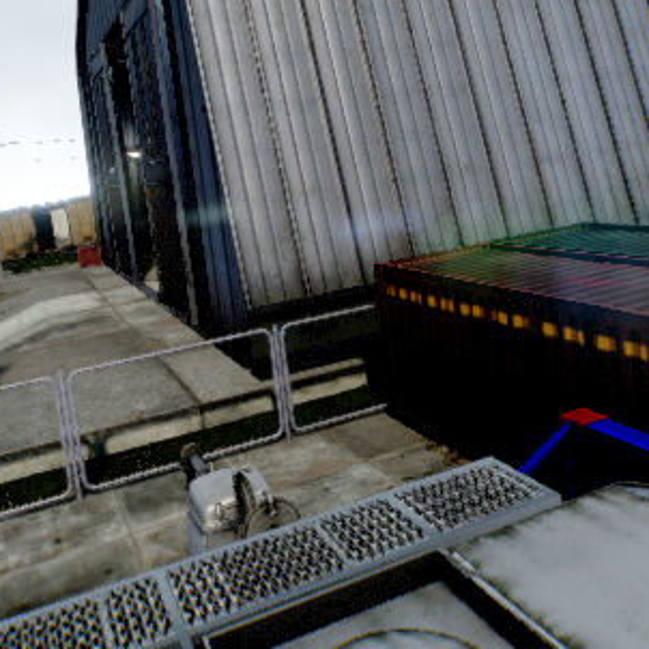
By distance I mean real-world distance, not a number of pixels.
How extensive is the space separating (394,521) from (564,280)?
6.99 m

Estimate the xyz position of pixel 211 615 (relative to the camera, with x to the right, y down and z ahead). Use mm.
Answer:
(-577, 1415, 3677)

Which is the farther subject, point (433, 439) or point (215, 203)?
point (215, 203)

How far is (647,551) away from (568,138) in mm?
17009

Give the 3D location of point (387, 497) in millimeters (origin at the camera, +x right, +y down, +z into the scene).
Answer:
(386, 1049, 4611)

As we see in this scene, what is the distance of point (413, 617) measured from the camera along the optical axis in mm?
3808

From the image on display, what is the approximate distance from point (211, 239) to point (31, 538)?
9133mm

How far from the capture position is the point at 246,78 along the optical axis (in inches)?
599

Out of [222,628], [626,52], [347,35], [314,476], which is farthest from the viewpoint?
[626,52]

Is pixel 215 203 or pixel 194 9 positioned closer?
pixel 194 9

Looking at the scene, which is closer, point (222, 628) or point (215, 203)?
point (222, 628)

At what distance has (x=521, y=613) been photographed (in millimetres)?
3497

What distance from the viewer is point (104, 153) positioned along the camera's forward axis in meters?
32.1

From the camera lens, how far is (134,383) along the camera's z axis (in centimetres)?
1593

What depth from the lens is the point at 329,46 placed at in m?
16.1

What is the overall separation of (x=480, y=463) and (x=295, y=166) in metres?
11.8

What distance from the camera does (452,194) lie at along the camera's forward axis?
17.1 metres

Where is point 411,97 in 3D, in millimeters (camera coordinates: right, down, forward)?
(2196, -5820, 16927)

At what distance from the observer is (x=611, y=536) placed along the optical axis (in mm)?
4007

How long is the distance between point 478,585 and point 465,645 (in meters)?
0.29

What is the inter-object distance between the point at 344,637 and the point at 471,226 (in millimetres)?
14736

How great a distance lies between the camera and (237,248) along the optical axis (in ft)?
48.8

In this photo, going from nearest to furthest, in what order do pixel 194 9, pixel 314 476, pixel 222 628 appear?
pixel 222 628 < pixel 314 476 < pixel 194 9
